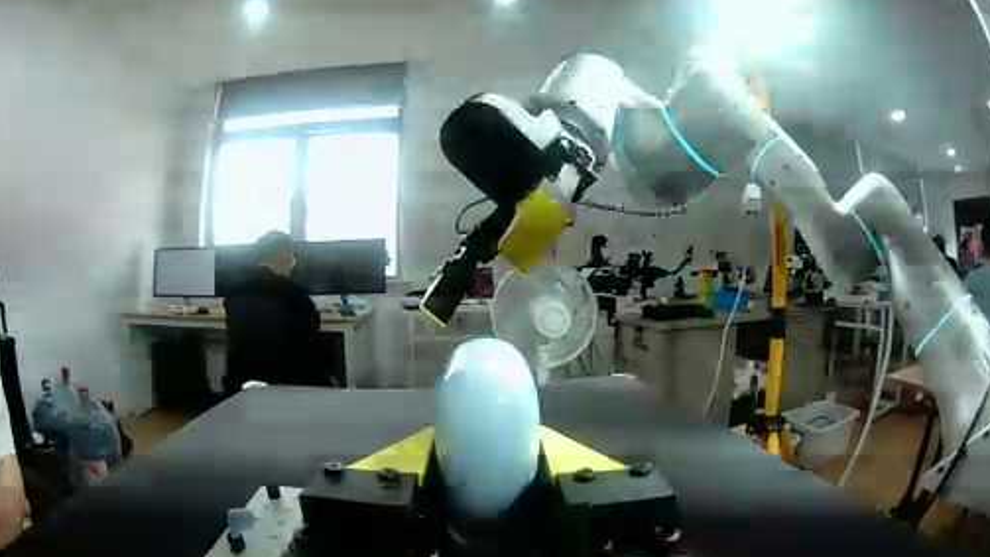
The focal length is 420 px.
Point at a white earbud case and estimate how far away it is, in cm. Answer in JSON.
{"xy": [487, 394], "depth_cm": 10.1}
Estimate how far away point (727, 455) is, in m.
0.34
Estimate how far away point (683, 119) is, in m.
0.35
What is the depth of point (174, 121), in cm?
238.4
